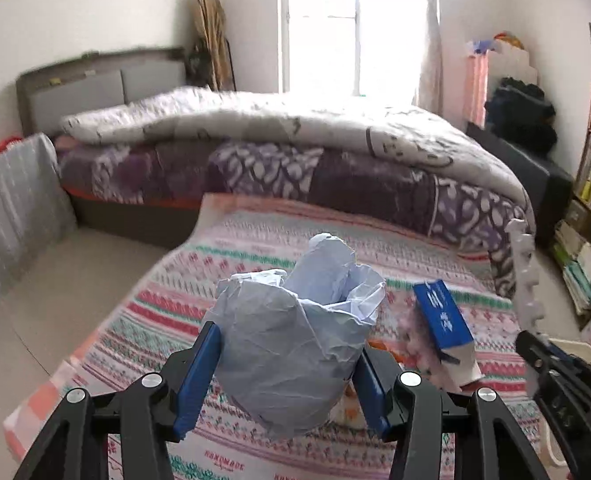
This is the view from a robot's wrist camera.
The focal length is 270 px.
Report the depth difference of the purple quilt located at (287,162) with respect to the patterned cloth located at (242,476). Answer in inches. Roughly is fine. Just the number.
17
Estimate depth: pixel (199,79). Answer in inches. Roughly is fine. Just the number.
79
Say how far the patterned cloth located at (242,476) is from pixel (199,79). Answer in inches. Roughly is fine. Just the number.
102
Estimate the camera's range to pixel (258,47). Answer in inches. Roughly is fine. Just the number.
86
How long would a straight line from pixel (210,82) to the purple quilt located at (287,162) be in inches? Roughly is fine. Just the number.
81
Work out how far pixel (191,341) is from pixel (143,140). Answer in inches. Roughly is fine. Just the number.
31
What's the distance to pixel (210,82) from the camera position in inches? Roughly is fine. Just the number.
82
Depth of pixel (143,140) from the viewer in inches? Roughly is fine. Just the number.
31
